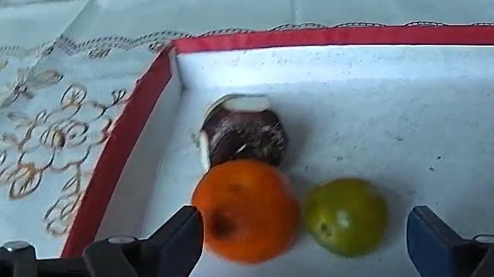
Query: In a left-right flipped copy of this picture, which side would the green citrus fruit at (344,213) be on relative to the orange at (248,204), right or left?
Result: left
Query: Trimming the picture from its left side, which would disappear sooner: the orange at (248,204) or the green citrus fruit at (344,213)?
Result: the orange
